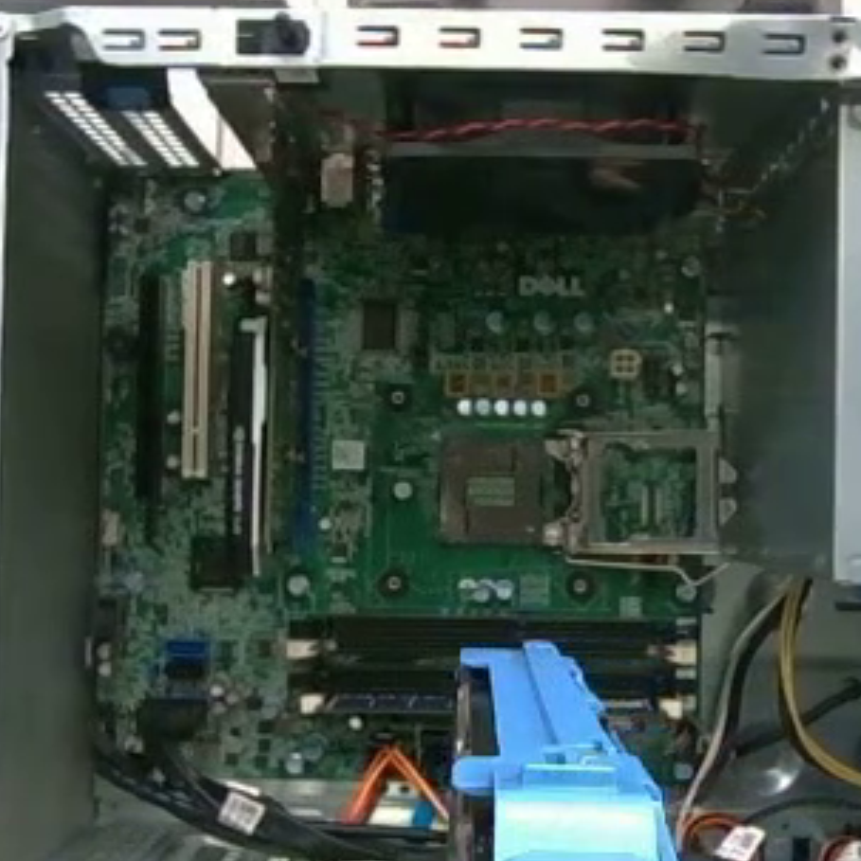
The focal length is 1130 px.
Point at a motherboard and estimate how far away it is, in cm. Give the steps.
Pixel: (399, 447)
Edges: (104, 469), (715, 494)
Size in pixels = sqrt((715 - 104)^2 + (494 - 469)^2) = 612 px
True size ≈ 24.3 cm
Depth = focal length * true size / size in pixels = 1130 * 24.3 / 612 = 44.9 cm
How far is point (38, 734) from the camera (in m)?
0.386
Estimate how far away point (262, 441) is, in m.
0.385
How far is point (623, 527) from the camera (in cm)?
45.4
